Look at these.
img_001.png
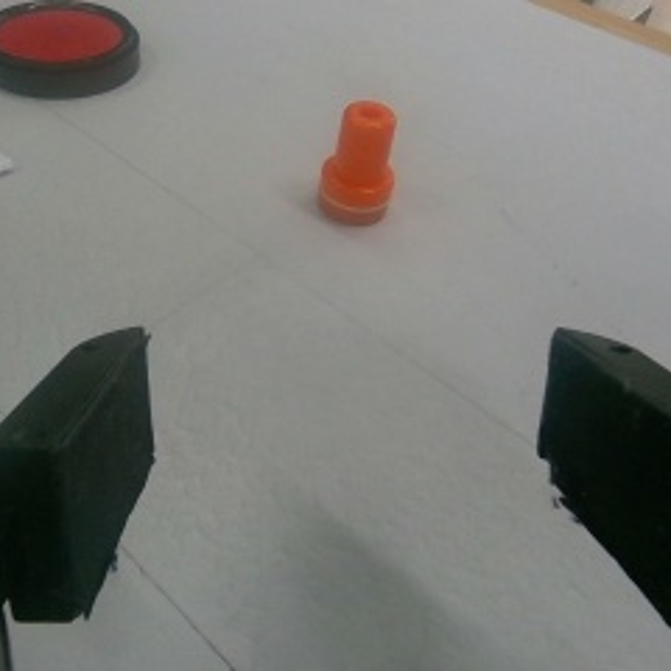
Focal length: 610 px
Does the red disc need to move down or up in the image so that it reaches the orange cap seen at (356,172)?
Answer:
down
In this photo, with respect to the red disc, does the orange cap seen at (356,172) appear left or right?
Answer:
right
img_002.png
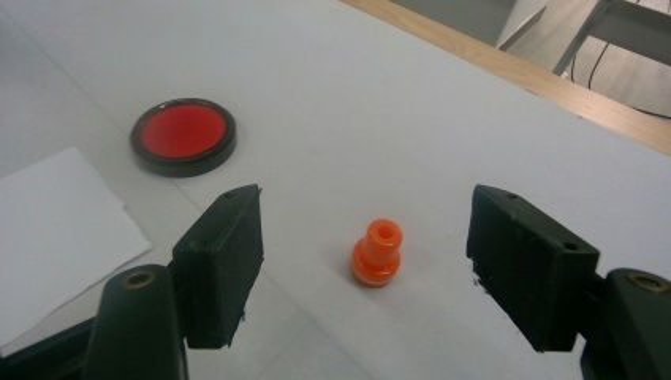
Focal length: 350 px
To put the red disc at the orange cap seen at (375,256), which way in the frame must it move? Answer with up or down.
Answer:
down
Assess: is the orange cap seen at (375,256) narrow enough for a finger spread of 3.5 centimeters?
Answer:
yes
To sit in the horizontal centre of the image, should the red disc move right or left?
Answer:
right
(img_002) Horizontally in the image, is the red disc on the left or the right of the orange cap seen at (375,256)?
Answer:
left
